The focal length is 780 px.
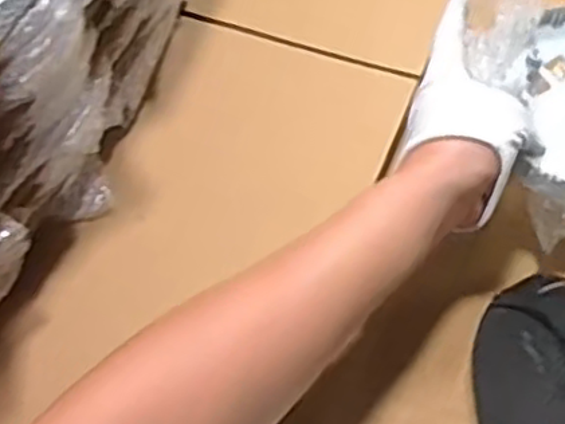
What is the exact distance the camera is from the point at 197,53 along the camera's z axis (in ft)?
2.008

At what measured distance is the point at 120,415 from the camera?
0.332 m

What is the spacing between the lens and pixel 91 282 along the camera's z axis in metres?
0.533

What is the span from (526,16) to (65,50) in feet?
0.937

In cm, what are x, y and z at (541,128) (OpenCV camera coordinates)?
(16.7, -5.5, 53.6)

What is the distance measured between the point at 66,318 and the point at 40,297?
0.023 meters

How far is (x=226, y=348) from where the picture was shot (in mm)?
368

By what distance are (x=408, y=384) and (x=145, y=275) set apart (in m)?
0.196

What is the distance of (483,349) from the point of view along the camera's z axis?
0.518 m

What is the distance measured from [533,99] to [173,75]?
0.848 ft

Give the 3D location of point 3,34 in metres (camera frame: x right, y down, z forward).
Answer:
(-0.143, -0.091, 0.384)

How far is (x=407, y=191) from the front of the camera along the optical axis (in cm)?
43.9

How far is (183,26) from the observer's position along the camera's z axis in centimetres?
61.9

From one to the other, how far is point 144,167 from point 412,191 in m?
0.212

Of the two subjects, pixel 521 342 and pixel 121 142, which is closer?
pixel 521 342

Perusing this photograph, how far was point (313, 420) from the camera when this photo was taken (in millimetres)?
494

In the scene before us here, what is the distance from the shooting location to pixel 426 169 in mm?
451

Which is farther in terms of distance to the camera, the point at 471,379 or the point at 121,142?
the point at 121,142

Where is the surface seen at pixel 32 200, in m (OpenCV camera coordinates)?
(-0.165, -0.007, 0.499)

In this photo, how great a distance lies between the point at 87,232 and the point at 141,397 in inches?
8.53
